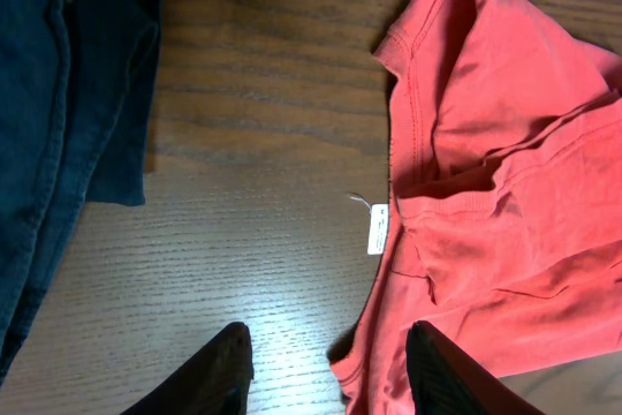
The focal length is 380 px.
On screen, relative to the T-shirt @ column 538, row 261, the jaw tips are lower.
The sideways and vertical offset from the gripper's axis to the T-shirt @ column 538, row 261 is 15.0 cm to the right and 8.0 cm down.
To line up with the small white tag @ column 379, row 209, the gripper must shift right.
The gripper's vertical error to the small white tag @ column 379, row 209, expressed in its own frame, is 3.1 cm down.
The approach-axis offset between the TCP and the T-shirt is 15.3 cm.
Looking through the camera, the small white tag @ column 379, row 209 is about 23.2 cm away.
